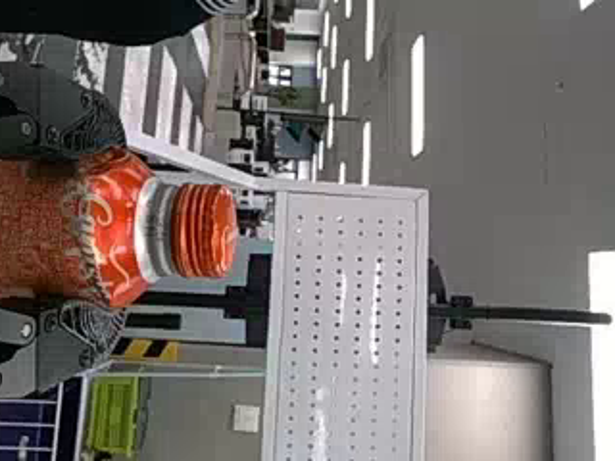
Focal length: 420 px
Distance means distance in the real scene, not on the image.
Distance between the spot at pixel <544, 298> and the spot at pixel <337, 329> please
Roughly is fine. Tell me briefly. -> About 2229 millimeters apart.
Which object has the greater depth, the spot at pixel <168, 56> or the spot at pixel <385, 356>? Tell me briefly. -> That's the spot at pixel <168, 56>.
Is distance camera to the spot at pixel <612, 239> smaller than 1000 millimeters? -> No
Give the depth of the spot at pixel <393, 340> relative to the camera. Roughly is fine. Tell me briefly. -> Approximately 516 millimeters.
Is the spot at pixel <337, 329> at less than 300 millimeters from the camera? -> No
